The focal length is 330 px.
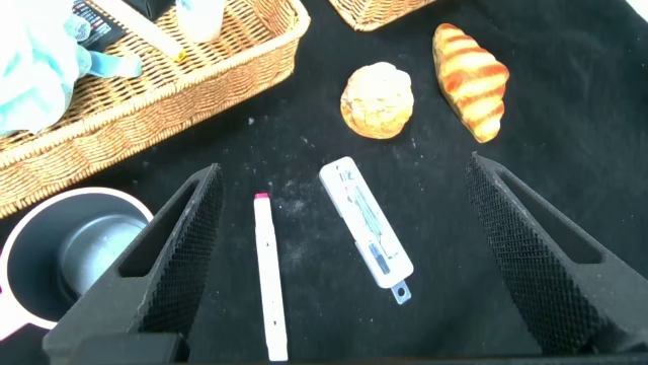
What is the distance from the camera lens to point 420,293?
1.009ft

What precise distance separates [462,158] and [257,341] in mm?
286

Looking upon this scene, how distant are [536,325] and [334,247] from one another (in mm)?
224

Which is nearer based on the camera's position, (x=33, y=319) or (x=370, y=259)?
(x=33, y=319)

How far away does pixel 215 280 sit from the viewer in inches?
10.54

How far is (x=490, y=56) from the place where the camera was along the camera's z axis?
0.374 metres

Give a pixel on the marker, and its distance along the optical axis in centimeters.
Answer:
[265,274], 26.7 centimeters

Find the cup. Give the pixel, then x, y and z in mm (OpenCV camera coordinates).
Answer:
(70,252), at (-187, 54, 245)

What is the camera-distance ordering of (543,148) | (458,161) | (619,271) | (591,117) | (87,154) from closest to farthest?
1. (619,271)
2. (87,154)
3. (458,161)
4. (543,148)
5. (591,117)

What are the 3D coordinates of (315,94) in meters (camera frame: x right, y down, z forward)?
(-0.002, -0.093, 0.352)

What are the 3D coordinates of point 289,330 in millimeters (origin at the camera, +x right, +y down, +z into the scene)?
(-23, 123, 269)

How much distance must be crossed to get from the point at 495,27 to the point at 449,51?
0.145 metres

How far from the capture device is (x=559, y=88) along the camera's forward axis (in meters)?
0.456

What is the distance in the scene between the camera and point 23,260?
205mm

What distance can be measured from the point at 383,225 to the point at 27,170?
27.7cm

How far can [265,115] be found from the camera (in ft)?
1.079

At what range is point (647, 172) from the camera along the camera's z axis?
0.445 m

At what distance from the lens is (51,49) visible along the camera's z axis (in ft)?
0.715

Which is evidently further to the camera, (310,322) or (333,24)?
(333,24)

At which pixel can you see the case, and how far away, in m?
(367, 230), 0.302 m
